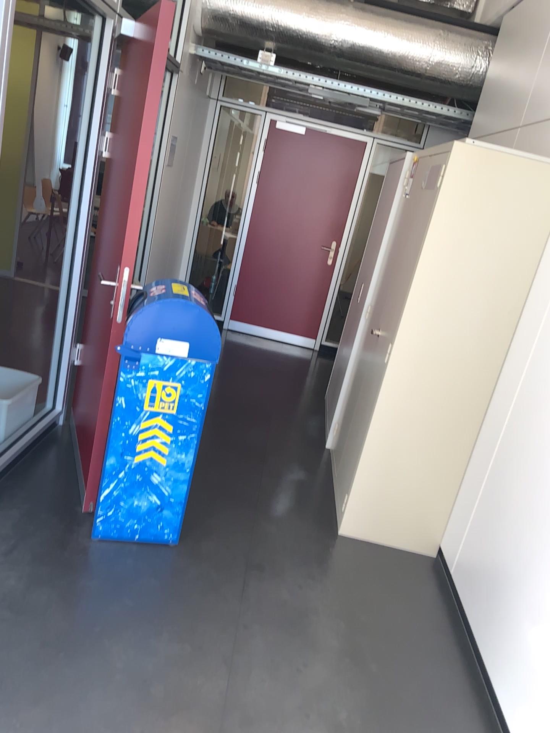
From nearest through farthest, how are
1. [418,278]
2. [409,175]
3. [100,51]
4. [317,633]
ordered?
1. [317,633]
2. [418,278]
3. [100,51]
4. [409,175]

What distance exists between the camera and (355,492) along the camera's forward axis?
3000mm

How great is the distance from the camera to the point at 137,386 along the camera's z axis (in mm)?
2398

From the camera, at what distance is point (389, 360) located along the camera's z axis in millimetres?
2828

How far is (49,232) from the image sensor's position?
3100 millimetres

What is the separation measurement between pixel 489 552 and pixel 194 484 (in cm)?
150

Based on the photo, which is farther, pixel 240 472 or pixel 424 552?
pixel 240 472

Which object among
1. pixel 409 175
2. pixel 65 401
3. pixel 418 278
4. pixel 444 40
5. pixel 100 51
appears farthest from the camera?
pixel 444 40

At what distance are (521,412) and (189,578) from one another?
1488mm

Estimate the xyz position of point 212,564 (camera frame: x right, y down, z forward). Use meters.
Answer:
(-0.27, 0.85, 2.60)

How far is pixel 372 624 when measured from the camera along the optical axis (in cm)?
246

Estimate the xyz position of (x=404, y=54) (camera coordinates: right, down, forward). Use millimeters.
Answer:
(903, -2194, 4336)

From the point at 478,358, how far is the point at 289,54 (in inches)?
114

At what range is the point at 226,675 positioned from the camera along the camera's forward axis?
6.70ft

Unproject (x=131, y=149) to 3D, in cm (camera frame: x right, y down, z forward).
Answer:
(-55, -82, 234)

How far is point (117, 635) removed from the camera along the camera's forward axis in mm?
2107

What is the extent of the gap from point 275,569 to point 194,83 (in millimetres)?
3902

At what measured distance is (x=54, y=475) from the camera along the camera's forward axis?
9.73 feet

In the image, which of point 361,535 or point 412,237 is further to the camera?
point 361,535

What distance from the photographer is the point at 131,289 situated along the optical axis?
243cm

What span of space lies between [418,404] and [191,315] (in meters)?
1.17

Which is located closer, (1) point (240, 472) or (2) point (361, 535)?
(2) point (361, 535)

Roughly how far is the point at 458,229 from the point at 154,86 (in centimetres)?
136
